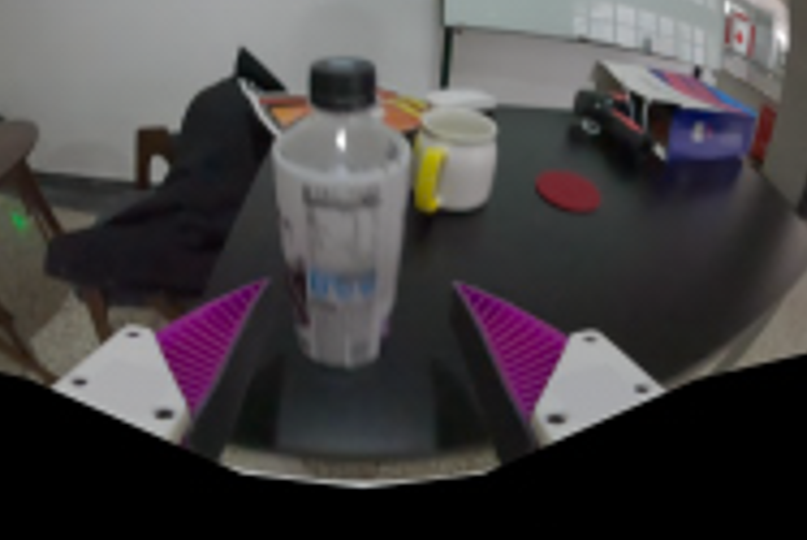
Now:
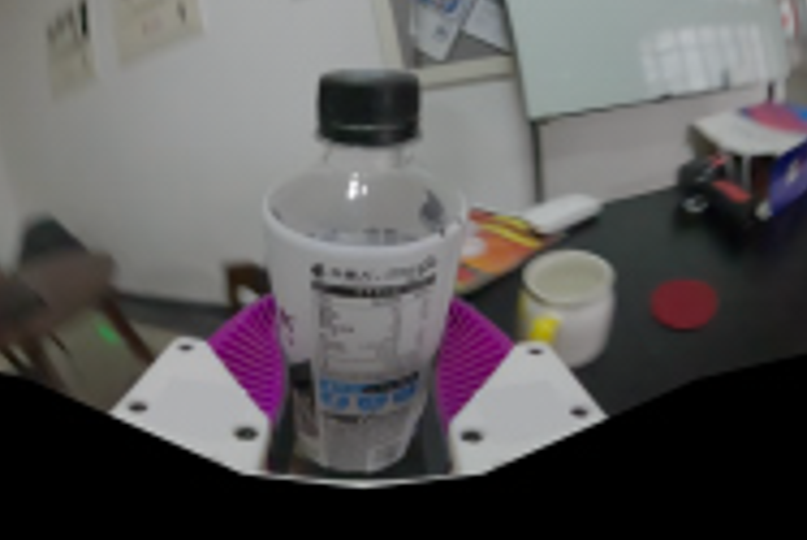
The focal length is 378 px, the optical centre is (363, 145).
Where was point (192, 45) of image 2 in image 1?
out of view
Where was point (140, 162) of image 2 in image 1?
[65, 35]
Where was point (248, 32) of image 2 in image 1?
out of view
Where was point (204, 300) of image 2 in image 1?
[111, 179]
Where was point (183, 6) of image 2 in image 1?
out of view
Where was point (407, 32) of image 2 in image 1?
out of view
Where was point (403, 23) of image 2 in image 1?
out of view
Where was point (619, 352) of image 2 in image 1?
[502, 208]
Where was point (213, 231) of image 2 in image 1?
[126, 106]
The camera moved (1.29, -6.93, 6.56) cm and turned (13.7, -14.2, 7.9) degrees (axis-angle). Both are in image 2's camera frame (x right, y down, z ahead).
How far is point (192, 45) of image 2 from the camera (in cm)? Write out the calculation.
In image 1: out of view, so can't triangulate
Estimated depth ≈ 143.8 cm
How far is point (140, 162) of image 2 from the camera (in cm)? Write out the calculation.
In image 1: (65, 35)
Lens distortion: too large to triangulate
Estimated depth ≈ 162.8 cm
